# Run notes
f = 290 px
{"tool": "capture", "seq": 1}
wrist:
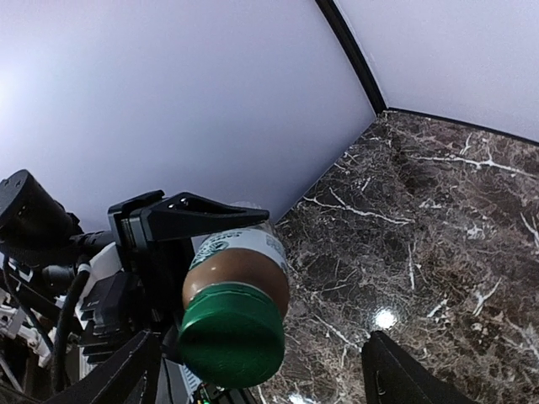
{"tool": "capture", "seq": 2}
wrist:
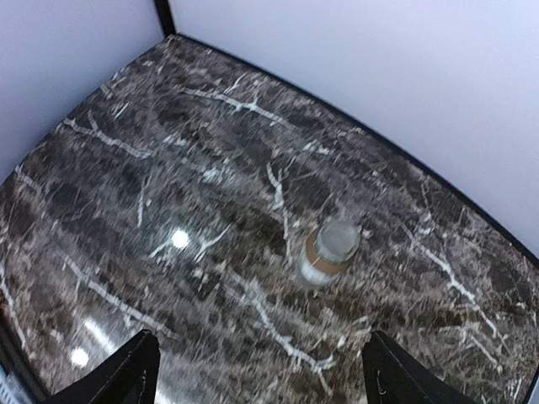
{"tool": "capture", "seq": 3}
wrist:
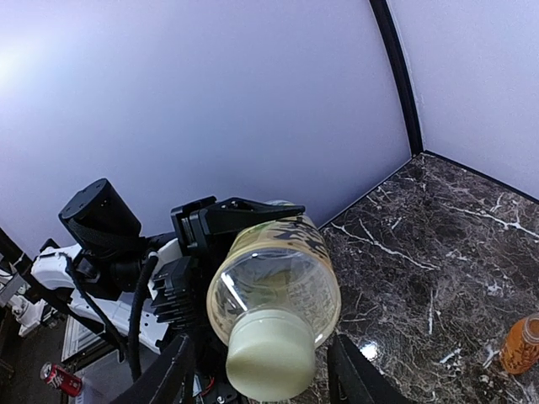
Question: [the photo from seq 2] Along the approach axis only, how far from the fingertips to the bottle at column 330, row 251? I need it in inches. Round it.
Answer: Estimated 6 inches.

